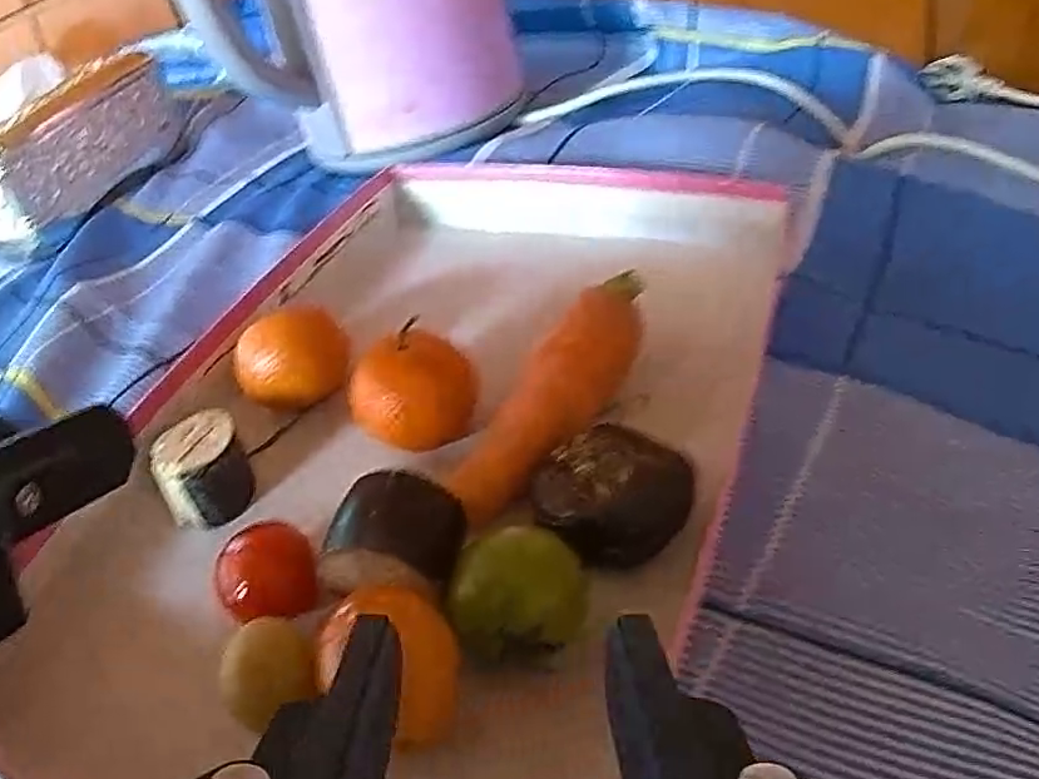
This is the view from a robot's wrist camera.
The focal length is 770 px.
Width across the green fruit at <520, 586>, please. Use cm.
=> It's about 3.1 cm across.
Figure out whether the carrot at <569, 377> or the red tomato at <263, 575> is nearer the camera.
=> It looks like the red tomato is nearer.
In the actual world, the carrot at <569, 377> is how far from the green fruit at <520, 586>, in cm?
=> The distance is about 7.7 cm.
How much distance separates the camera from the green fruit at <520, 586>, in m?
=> Close to 0.168 m.
